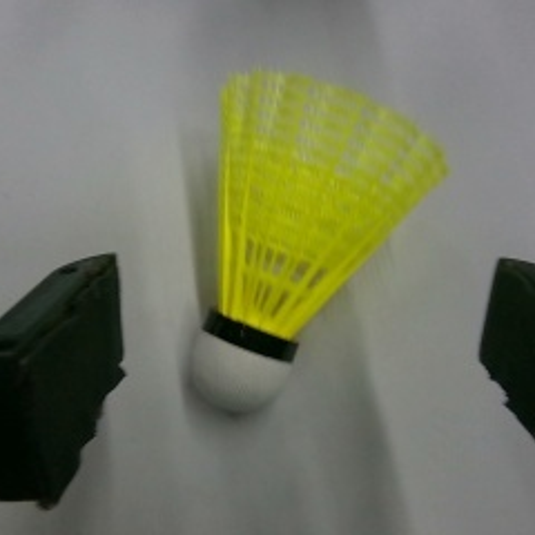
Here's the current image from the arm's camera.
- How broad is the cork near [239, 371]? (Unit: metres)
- 0.024 m
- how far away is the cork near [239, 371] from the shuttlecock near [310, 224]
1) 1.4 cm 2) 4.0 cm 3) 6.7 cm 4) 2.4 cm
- 2
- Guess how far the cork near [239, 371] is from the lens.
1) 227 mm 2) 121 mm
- 2
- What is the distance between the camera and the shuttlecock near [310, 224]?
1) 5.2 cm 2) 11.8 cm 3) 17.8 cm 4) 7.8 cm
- 2
